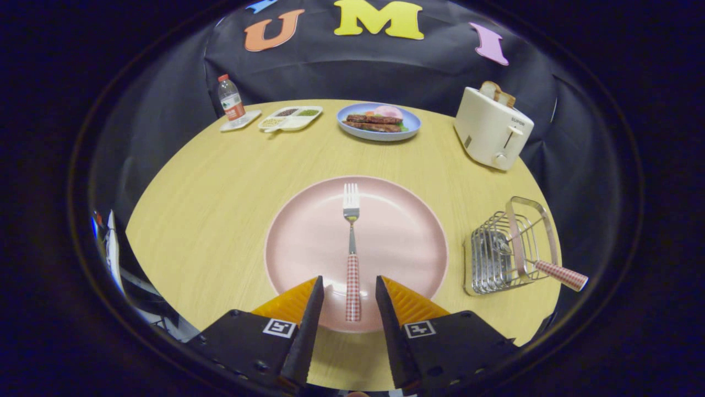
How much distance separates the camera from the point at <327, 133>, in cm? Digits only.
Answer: 37
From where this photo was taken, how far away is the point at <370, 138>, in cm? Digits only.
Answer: 33
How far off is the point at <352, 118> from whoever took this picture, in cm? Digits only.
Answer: 36
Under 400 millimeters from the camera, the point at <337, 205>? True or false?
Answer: True
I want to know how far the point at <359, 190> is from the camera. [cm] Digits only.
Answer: 24
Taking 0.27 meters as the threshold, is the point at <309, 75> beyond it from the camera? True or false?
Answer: True
